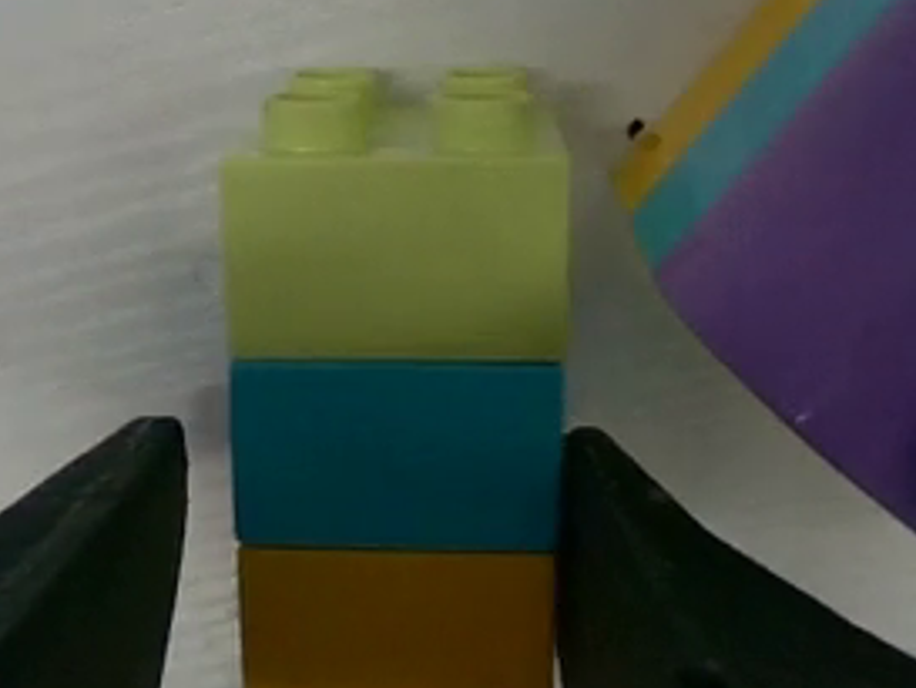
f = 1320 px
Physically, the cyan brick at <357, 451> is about 3.1 cm in length.
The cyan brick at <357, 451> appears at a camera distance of 12.3 cm.
